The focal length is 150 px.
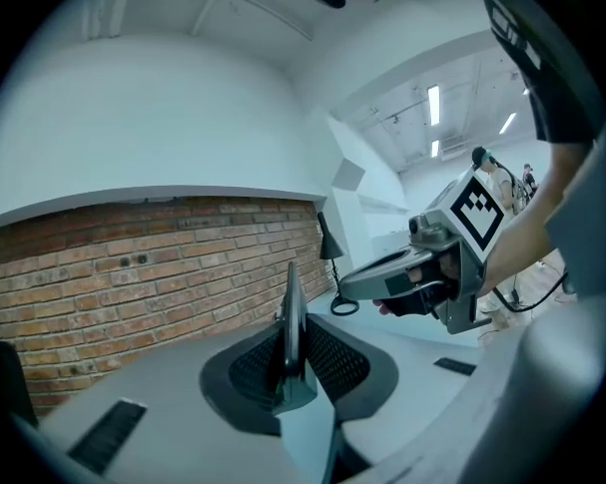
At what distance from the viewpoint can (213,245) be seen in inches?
23.11

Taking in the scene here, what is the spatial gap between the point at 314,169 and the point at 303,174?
0.516 ft

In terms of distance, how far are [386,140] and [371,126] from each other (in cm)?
80.7

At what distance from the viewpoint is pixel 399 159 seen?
3.908 meters

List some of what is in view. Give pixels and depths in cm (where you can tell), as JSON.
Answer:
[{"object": "calculator", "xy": [294, 323], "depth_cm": 8.8}, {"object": "brick wall", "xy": [128, 279]}]

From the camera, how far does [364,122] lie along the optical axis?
7.456 ft

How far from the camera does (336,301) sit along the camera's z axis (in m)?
0.755

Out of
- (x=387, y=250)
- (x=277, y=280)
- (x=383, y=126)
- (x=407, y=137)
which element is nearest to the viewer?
(x=277, y=280)

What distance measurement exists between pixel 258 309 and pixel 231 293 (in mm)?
156

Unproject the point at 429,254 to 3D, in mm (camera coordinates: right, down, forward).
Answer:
(117, 12, 117)

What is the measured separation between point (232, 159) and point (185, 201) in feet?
0.900

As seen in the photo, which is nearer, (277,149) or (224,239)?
(224,239)

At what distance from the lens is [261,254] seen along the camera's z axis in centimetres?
74.4

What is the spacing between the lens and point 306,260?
0.962 metres

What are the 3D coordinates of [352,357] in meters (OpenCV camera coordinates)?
(0.023, 0.053, 0.057)

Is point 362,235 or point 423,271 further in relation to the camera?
point 362,235

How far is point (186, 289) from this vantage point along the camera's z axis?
18.76 inches

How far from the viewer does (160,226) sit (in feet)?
1.459
